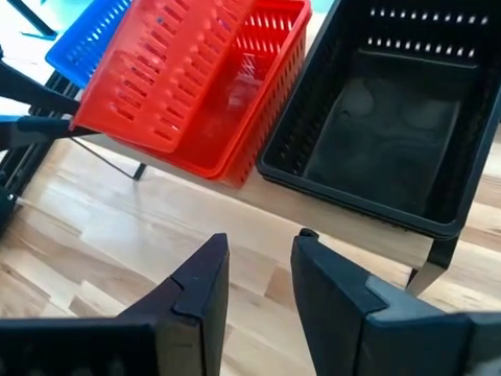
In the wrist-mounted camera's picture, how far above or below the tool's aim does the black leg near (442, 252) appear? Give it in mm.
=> 41 down
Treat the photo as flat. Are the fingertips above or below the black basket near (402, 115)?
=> below
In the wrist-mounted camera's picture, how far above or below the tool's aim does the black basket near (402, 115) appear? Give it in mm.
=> 20 up
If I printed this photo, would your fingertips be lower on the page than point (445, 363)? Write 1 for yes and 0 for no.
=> 0
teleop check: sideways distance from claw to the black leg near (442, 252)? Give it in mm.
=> 106 right
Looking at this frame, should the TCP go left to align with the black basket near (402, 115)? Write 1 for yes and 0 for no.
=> 0
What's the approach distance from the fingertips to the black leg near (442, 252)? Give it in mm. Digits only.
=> 65
